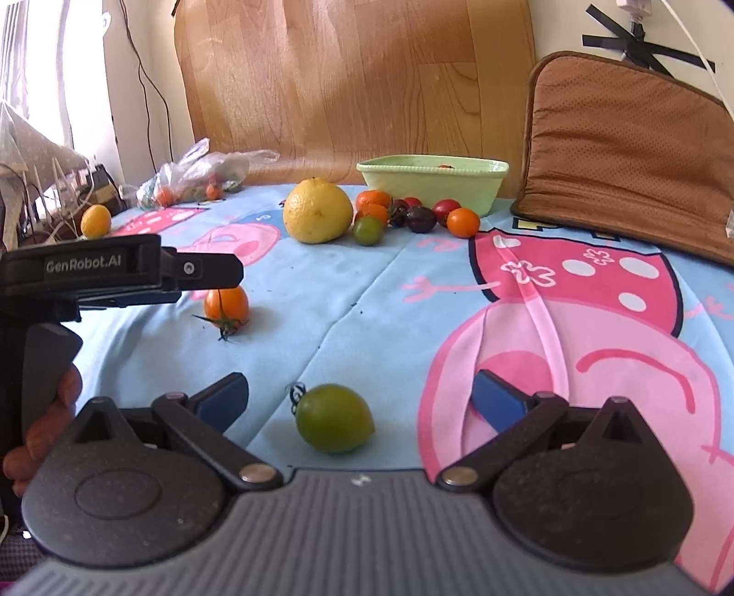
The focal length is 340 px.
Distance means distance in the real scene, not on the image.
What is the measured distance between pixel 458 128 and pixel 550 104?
0.15m

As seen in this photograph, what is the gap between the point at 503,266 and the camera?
239mm

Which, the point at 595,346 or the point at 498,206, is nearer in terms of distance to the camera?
the point at 595,346

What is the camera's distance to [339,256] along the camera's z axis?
11.12 inches

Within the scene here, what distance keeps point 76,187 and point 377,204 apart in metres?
0.87

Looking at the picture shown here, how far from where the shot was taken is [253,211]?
1.434ft

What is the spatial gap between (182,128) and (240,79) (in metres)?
0.25

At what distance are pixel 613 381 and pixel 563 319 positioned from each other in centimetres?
5.3

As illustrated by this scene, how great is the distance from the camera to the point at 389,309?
208 millimetres

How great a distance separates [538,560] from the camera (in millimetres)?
32

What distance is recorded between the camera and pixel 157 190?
1.810 ft

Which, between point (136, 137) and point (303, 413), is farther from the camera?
point (136, 137)

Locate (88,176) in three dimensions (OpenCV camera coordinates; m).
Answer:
(-0.693, -0.304, 0.630)

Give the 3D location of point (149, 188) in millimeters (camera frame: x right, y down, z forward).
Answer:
(-416, -211, 564)

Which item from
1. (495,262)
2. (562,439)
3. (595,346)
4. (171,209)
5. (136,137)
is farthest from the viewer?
(136,137)

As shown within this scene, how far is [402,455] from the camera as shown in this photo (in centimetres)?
12.4

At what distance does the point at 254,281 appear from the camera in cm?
25.9

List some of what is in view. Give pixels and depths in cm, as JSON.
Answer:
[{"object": "orange tomato", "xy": [226, 305], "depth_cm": 19.9}, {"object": "small yellow fruit", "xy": [95, 221], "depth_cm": 45.8}, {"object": "green tomato", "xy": [334, 424], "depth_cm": 11.6}]
